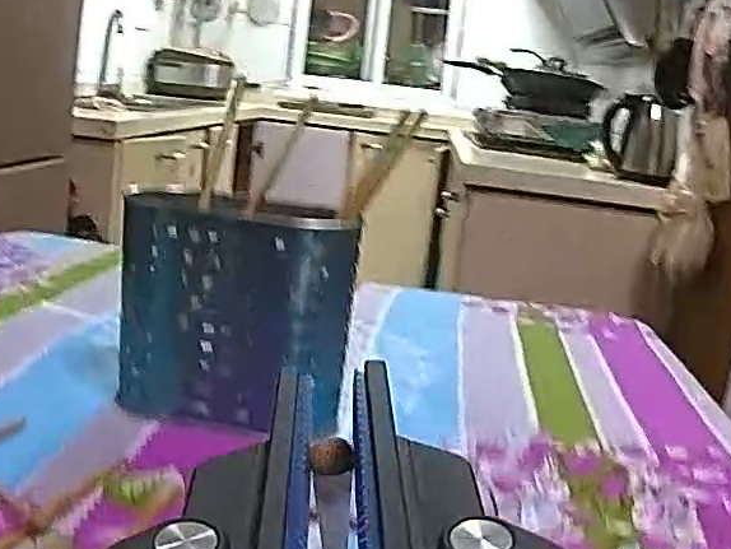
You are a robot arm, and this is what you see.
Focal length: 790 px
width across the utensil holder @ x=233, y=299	0.141m
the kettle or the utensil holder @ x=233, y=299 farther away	The kettle
